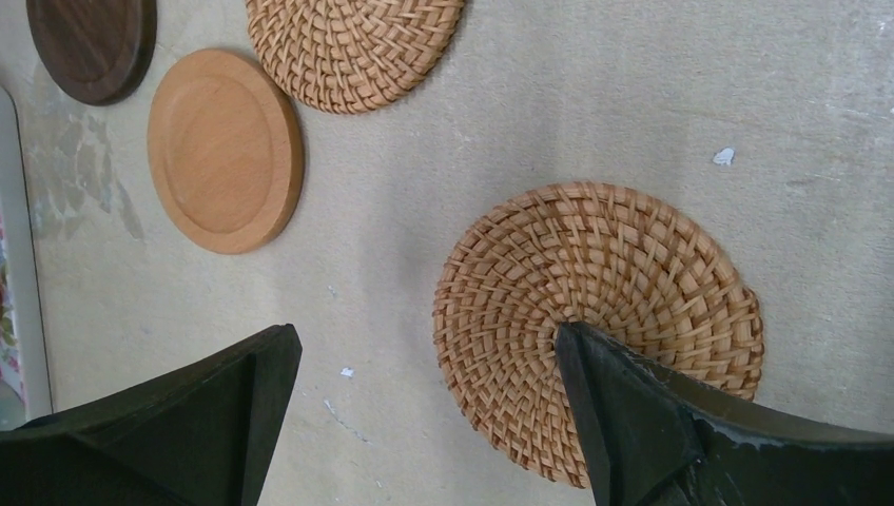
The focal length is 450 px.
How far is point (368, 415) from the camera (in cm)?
20.0
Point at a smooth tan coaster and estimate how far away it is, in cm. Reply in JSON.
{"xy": [225, 136], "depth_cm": 19.8}
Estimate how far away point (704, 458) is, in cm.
6.7
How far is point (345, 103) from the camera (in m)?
0.173
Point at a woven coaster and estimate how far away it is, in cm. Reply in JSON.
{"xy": [582, 253], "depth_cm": 14.9}
